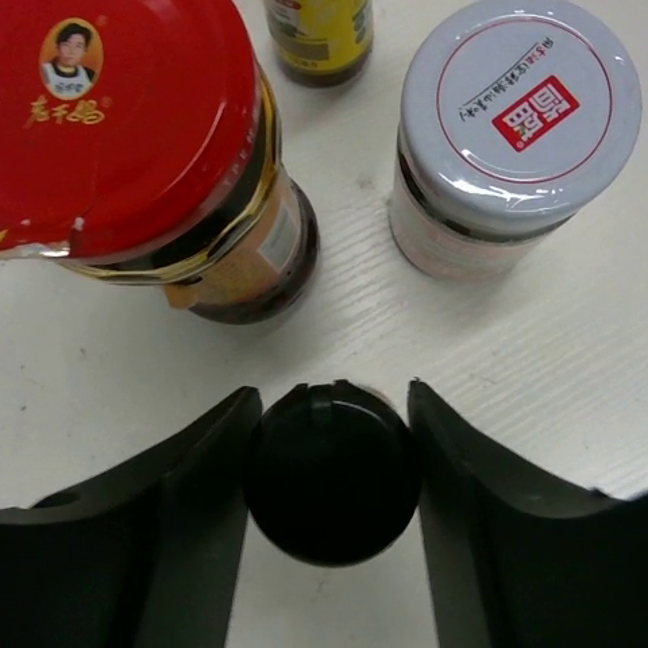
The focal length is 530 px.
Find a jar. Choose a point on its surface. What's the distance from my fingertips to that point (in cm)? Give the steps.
Where the fingertips would meet: pixel (332, 397), depth ≈ 14.9 cm
Jar: pixel (520, 120), depth ≈ 13.4 cm
Forward = object depth - fingertip depth = 13.4 - 14.9 = -1.5 cm
Right of the fingertips ≈ 4.8 cm
Down from the fingertips ≈ -7.2 cm
Distance = √(forward² + right² + down²) = √((-1.5)² + 4.8² + (-7.2)²) = 8.8 cm
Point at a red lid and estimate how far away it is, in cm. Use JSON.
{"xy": [80, 122], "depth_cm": 9.6}
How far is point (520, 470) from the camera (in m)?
0.08
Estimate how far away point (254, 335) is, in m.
0.23
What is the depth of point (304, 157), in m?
0.23
